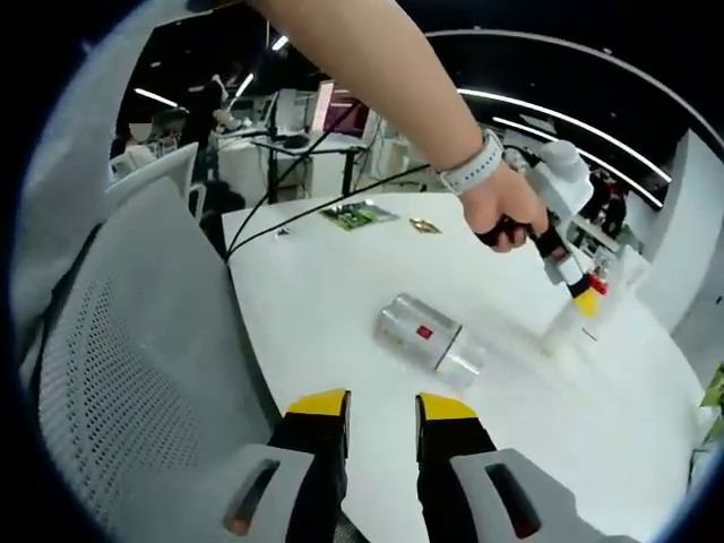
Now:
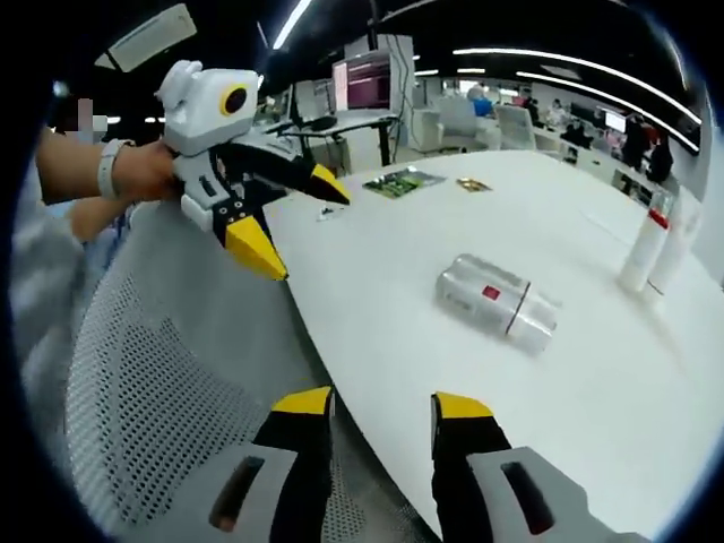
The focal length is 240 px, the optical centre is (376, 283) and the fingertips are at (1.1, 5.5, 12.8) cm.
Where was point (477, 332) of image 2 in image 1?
[409, 366]
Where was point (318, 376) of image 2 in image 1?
[259, 391]
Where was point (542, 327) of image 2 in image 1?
[469, 366]
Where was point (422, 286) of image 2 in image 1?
[363, 319]
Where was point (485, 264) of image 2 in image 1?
[423, 305]
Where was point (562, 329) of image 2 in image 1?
[487, 371]
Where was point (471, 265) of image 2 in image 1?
[409, 305]
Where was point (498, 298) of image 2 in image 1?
[430, 337]
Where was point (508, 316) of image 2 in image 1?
[438, 354]
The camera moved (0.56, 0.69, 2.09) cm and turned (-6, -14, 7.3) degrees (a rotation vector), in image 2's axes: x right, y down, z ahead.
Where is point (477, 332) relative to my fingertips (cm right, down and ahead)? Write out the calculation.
Same point in image 1: (409, 366)
Lens distortion: small
Corrected for the turn = (409, 366) rotated by (6, 14, -7.3) degrees = (479, 335)
Disparity in y = 335 − 332 = 3 px, too small to triangulate
Estimated depth ≈ 20.4 cm
Right of the camera ≈ 9.3 cm
Down from the camera ≈ 4.6 cm
Offset = (right, down, depth) − fingertips = (9.3, 4.6, 20.4) − (1.1, 5.5, 12.8) = (8.2, -0.9, 7.6) cm
Between the fingers? no
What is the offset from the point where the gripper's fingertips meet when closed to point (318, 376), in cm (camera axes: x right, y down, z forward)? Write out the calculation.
Same point in image 1: (259, 391)
Lens distortion: too large to triangulate
Estimated depth ≈ 19.2 cm
Right of the camera ≈ -5.0 cm
Down from the camera ≈ 8.0 cm
Offset = (right, down, depth) − fingertips = (-5.0, 8.0, 19.2) − (1.1, 5.5, 12.8) = (-6.1, 2.5, 6.4) cm
Between the fingers? no
